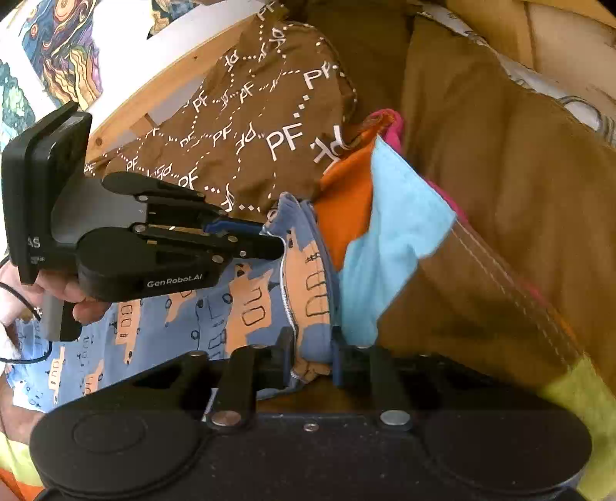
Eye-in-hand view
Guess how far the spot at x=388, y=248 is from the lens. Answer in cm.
11.8cm
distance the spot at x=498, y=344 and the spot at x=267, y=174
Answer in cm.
20.2cm
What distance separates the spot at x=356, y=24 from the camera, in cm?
22.0cm
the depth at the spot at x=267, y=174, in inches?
8.8in
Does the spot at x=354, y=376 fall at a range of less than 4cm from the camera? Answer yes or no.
no
